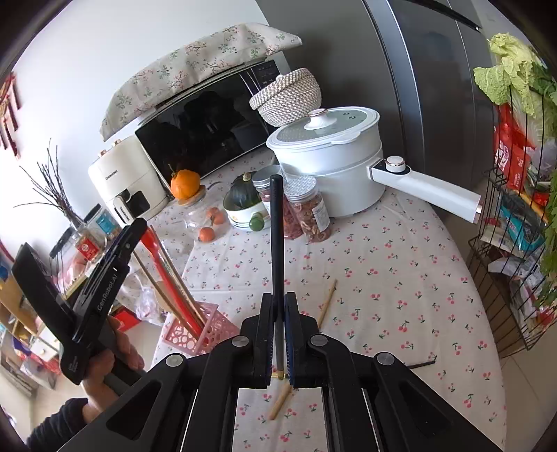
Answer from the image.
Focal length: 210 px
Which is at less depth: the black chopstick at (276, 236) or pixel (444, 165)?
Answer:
black chopstick at (276, 236)
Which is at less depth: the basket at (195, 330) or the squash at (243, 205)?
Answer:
basket
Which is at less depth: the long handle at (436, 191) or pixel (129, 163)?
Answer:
long handle at (436, 191)
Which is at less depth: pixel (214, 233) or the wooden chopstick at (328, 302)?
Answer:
wooden chopstick at (328, 302)
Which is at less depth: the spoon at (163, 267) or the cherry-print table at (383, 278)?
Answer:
spoon
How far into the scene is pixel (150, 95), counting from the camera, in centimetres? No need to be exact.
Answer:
37
